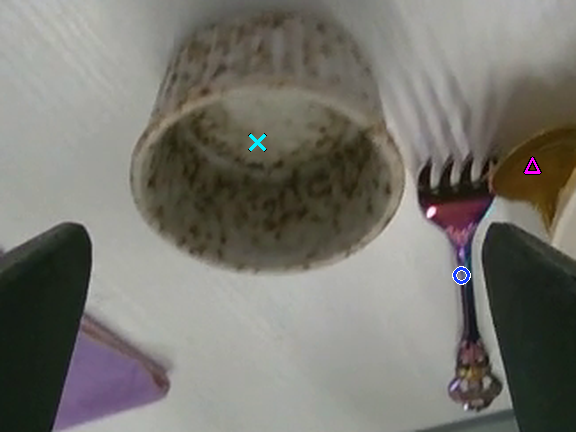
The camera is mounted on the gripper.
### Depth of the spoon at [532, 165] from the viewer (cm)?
22.2

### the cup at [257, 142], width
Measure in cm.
6.8

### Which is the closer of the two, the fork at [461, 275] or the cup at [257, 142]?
cup

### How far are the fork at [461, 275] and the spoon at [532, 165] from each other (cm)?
6.7

